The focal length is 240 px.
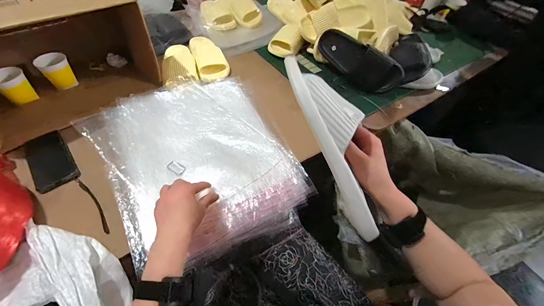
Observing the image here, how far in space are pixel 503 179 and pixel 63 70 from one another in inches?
49.76

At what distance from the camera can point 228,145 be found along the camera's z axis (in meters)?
0.57

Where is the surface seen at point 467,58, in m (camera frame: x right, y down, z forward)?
(0.960, -0.462, 1.183)

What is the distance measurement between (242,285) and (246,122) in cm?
37.7

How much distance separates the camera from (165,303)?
1.020 feet

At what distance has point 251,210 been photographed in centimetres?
48.8

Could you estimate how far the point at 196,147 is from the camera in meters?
0.57

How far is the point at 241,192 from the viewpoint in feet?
1.64

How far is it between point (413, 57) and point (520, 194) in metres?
0.48

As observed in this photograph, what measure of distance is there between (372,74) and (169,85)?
59.9cm

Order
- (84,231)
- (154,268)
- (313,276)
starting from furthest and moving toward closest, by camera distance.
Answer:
(313,276)
(84,231)
(154,268)

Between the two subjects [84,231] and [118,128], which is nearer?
[84,231]

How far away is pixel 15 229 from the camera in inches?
17.27

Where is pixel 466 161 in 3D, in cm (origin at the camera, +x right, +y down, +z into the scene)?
(57.0, 2.5, 70.6)

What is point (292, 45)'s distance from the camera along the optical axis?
882mm

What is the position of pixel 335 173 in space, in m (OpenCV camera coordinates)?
(0.082, 0.027, 0.313)

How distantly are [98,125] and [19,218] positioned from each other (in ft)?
0.73

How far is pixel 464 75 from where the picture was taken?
0.98 meters

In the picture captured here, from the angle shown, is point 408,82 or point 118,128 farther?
point 408,82

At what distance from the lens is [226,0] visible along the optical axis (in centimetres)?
102.3

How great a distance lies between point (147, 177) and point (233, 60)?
587 millimetres

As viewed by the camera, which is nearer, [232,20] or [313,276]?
[313,276]

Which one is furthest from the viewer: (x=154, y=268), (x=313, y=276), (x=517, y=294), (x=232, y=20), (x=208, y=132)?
(x=232, y=20)
